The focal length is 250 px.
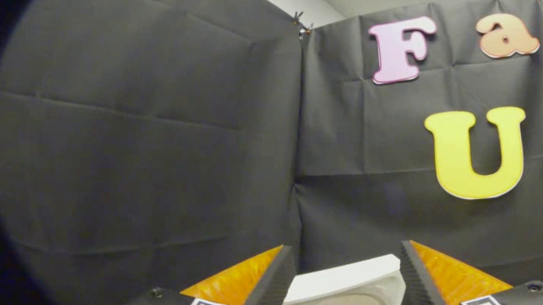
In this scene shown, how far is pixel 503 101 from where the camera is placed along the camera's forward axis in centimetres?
49.6

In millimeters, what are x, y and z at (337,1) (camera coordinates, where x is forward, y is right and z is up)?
(2561, 708, 2298)

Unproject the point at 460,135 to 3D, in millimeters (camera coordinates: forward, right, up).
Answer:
(602, 598, 60)

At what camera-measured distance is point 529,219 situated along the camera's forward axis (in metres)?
0.39

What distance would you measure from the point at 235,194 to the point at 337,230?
0.41 metres

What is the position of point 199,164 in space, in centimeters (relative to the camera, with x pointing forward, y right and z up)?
(77.1, -23.9, -4.5)

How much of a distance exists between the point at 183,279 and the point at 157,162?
413 millimetres

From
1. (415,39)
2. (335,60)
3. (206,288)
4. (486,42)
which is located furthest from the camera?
(335,60)

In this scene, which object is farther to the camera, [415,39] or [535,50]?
[415,39]

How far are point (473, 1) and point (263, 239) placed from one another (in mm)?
1491

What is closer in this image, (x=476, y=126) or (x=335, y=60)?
(x=476, y=126)

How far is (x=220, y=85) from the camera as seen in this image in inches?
33.58

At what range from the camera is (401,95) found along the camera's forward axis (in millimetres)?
790

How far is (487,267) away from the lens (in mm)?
463

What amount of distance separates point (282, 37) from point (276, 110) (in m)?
0.47

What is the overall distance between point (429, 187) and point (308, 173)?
49.0cm

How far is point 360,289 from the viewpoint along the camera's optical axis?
0.840 ft

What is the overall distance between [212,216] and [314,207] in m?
0.41

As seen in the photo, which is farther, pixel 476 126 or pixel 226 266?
pixel 226 266

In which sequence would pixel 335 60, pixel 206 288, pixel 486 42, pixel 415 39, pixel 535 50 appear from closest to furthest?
pixel 206 288 → pixel 535 50 → pixel 486 42 → pixel 415 39 → pixel 335 60

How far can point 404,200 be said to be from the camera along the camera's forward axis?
709mm

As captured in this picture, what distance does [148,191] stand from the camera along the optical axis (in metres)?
0.64

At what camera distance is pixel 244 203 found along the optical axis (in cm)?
86.2
